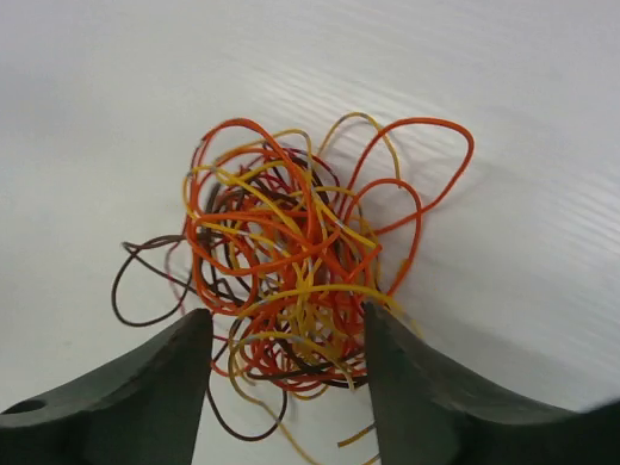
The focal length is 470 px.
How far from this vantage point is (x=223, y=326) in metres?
0.222

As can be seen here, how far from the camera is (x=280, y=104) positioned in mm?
209

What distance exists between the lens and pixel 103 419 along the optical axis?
2.69 inches

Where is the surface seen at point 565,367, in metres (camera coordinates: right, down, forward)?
(0.093, 0.049, 0.168)

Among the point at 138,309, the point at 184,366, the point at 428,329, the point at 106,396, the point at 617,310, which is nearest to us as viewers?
the point at 106,396

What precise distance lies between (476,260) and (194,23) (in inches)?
6.55

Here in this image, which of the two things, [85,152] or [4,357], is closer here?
[85,152]

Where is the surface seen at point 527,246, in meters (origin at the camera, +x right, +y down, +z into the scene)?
(0.080, 0.005, 0.173)

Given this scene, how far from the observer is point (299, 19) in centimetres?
20.4

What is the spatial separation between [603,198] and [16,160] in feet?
0.977

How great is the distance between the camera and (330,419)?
8.02 inches

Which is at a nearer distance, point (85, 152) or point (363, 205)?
point (363, 205)

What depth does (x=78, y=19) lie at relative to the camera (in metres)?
0.252

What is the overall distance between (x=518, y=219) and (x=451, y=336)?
0.168 feet

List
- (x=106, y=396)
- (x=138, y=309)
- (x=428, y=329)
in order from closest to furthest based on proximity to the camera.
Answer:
(x=106, y=396) → (x=428, y=329) → (x=138, y=309)

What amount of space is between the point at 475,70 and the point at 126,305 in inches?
7.83

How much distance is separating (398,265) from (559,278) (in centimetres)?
5.8

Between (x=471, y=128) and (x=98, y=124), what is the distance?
18.7 centimetres

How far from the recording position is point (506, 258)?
176 millimetres

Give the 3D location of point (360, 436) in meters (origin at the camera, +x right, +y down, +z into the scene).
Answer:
(0.022, 0.088, 0.199)

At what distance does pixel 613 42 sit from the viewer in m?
0.161

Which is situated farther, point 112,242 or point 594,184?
point 112,242

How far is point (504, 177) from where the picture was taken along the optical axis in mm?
175
